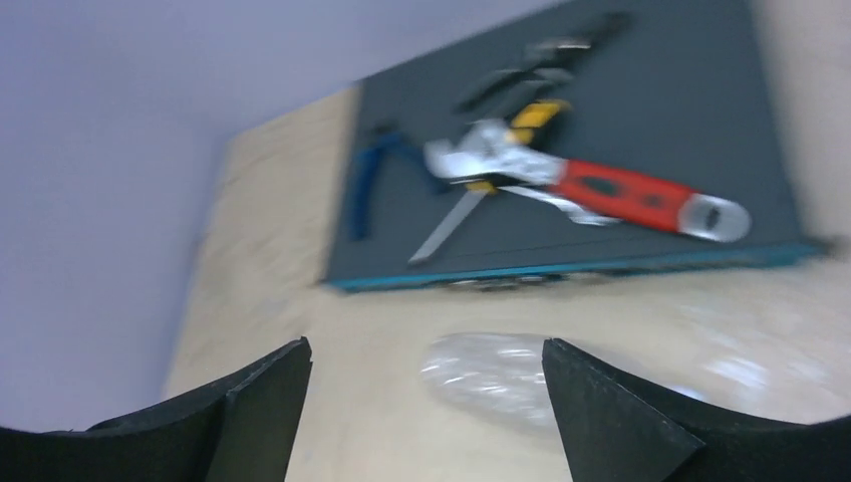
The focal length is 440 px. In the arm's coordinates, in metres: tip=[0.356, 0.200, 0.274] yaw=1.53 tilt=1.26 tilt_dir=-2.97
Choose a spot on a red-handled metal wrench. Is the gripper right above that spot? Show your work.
Red-handled metal wrench: pixel (622, 191)
Going straight down, the gripper lands at: (607, 412)
Gap right in the picture ≈ 0.054 m
Gap up in the picture ≈ 0.146 m
Picture right, in the arm's axes = (cos(yaw), sin(yaw)) = (cos(1.53), sin(1.53)) = (0.041, 0.999)
Picture up, in the arm's axes = (-sin(yaw), cos(yaw)) = (-0.999, 0.041)
Move = gap right × picture right + gap up × picture up = 0.054 × (0.041, 0.999) + 0.146 × (-0.999, 0.041) = (-0.144, 0.060) m
New position = tip + move = (0.356, 0.200) + (-0.144, 0.060) = (0.212, 0.260) m
Distance to move = √((-0.144)² + 0.060²) = 0.156 m
Lined up (within 0.02 m)? 0.156 ≥ 0.02, so no
